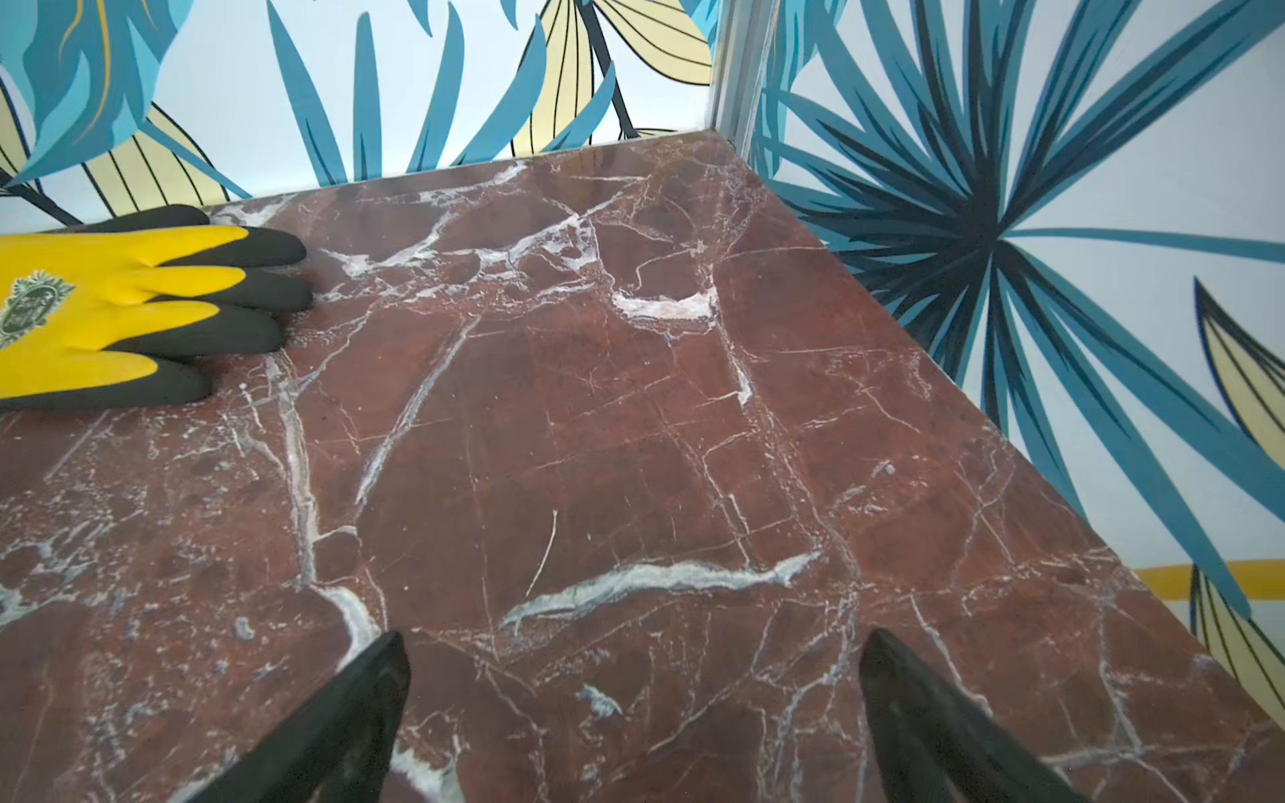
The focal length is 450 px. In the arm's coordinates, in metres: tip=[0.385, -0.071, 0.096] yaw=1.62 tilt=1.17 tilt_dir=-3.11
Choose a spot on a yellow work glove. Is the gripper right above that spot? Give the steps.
Yellow work glove: at (131, 291)
Where the gripper would land: (628, 713)
Offset right in the image ≈ -0.260 m
Offset up in the image ≈ 0.164 m
Image right, in the arm's axes = (cos(yaw), sin(yaw)) = (cos(1.62), sin(1.62)) = (-0.049, 0.999)
Image up, in the arm's axes = (-sin(yaw), cos(yaw)) = (-0.999, -0.049)
Move = offset right · image right + offset up · image up = -0.260 · (-0.049, 0.999) + 0.164 · (-0.999, -0.049) = (-0.151, -0.268) m
Goal = tip + move = (0.385, -0.071) + (-0.151, -0.268) = (0.234, -0.339) m
Length of the move = √((-0.151)² + (-0.268)²) = 0.308 m
Lined up (within 0.02 m)? 0.308 ≥ 0.02, so no
